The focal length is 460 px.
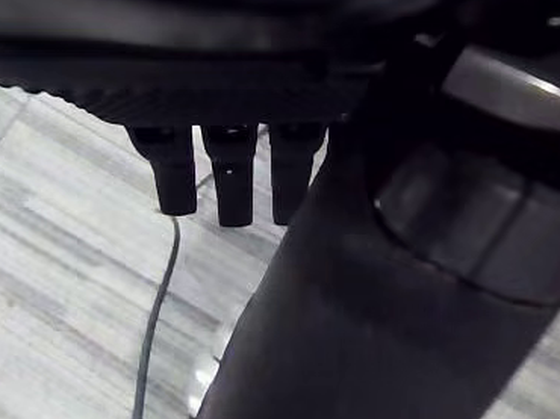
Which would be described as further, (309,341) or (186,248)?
(186,248)

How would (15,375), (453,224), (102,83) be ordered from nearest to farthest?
(453,224) → (102,83) → (15,375)

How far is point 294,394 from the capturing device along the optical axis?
0.08m

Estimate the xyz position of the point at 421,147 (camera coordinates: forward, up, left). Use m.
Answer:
(0.052, 0.007, -0.016)

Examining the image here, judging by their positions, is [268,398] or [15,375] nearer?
[268,398]

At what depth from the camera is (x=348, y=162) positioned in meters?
0.06

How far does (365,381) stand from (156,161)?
0.10 meters

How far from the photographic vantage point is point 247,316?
0.307ft

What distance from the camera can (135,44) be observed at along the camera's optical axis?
0.214ft

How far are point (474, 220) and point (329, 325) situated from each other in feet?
0.09

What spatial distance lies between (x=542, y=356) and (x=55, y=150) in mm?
797

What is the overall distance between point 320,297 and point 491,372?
0.084 ft

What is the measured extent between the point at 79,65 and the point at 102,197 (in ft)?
2.18

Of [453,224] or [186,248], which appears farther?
[186,248]

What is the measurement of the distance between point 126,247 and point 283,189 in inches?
22.80

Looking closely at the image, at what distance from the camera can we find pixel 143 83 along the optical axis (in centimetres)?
7.3

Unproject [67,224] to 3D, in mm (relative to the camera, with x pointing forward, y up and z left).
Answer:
(687, -23, 317)

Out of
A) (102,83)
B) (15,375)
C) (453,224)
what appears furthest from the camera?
(15,375)

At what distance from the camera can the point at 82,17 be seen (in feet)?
0.20

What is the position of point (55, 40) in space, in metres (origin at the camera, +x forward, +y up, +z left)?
(0.065, 0.024, 0.032)

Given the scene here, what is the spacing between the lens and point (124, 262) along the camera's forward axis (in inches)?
26.94

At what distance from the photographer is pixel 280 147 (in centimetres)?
13.4

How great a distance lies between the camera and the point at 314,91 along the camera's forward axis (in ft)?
0.26
